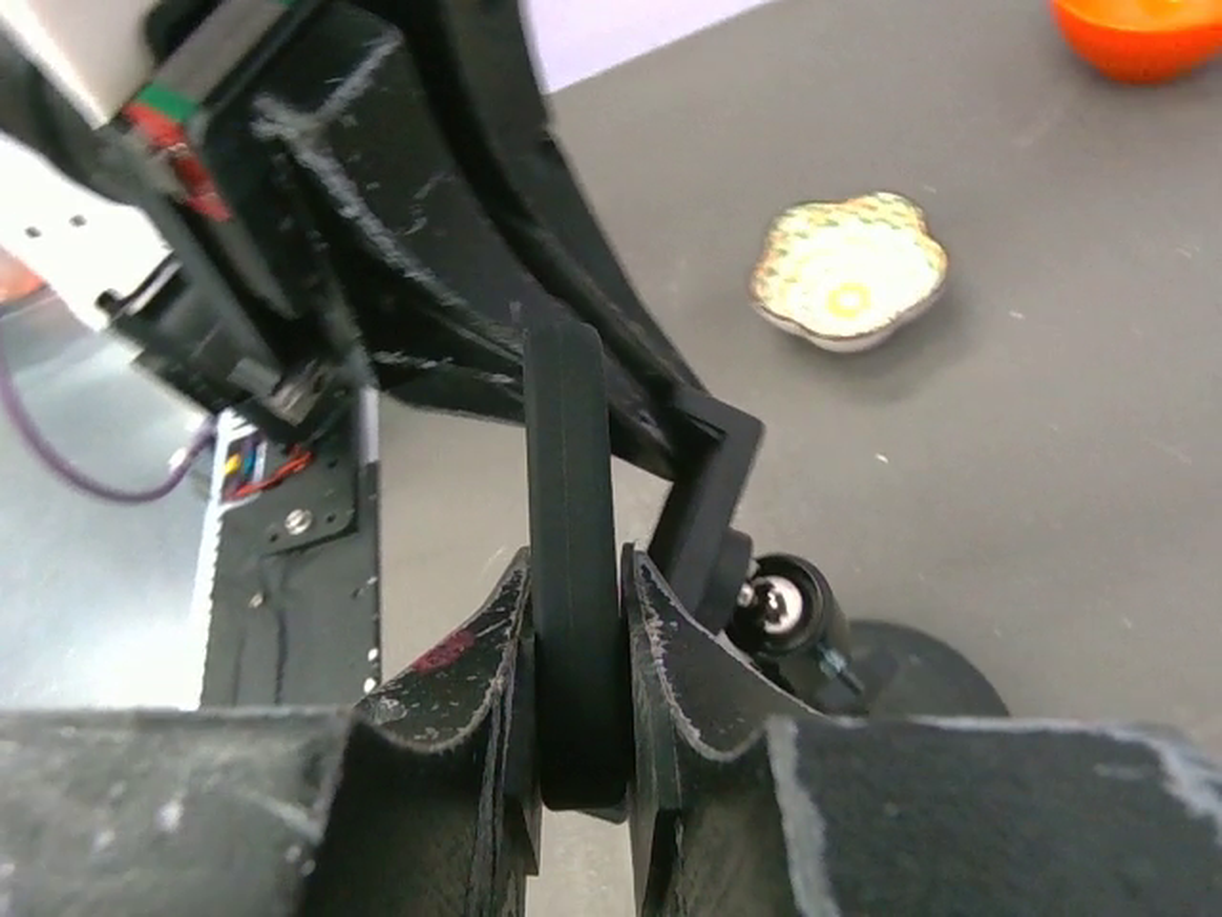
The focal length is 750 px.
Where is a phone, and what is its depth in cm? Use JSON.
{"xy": [569, 440], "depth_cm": 10.8}
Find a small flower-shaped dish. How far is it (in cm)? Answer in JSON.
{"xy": [850, 270], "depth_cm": 41.7}
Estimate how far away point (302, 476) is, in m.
0.48
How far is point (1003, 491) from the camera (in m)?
0.35
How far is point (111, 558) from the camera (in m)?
0.51
